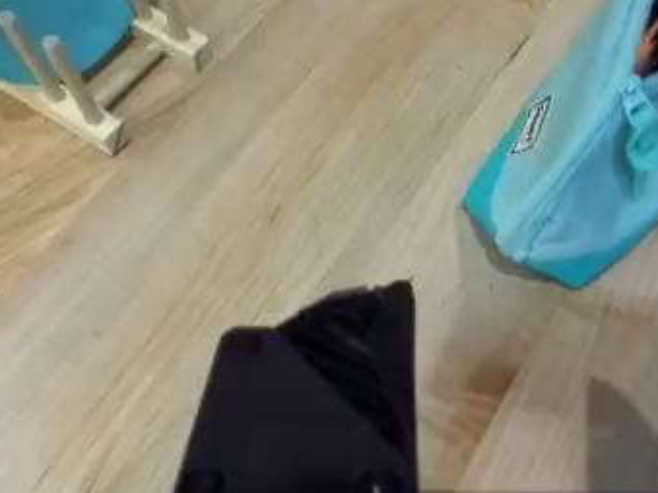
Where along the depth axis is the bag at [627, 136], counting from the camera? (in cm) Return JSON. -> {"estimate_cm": 28}
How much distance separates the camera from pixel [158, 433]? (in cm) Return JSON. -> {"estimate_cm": 32}
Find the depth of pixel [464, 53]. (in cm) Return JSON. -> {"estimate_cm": 41}
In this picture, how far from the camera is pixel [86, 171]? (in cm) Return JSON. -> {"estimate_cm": 38}
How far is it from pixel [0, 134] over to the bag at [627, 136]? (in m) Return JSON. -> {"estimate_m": 0.32}
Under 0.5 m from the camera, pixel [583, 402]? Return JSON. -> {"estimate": true}
